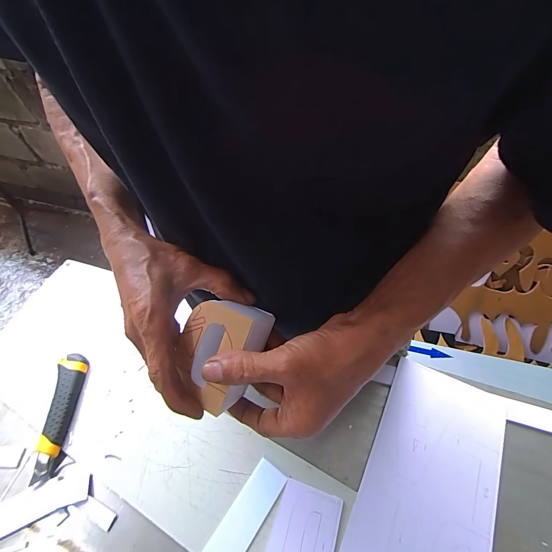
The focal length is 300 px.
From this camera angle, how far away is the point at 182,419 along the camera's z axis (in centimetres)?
41.5

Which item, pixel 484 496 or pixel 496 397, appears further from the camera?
pixel 496 397

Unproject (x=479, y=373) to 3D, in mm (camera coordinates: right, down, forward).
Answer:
(752, 359, 1115)

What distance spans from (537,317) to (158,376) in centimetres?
130.1

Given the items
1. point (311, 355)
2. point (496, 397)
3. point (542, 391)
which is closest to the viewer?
point (311, 355)

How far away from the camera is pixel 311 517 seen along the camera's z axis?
0.345 metres

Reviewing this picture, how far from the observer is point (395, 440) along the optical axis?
1.254 ft

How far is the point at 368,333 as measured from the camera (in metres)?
0.209

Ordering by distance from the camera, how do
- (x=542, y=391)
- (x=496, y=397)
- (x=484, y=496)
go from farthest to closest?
(x=542, y=391), (x=496, y=397), (x=484, y=496)

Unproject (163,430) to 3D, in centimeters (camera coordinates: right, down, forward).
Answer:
(-15.2, 20.9, 40.8)

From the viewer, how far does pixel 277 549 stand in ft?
1.085

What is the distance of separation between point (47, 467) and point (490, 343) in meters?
1.300

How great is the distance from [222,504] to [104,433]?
0.183 metres

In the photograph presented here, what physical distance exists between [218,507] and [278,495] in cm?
7.2

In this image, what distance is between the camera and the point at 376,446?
1.252 feet

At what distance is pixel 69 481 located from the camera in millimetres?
384

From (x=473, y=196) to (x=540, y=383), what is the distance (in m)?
1.213

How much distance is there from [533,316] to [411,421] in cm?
98.2

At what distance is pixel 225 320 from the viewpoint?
0.767 feet

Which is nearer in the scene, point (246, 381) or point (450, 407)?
point (246, 381)

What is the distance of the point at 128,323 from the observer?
0.237m

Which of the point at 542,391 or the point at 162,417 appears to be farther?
the point at 542,391

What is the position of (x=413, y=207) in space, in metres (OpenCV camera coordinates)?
(0.126, -0.063, 0.276)
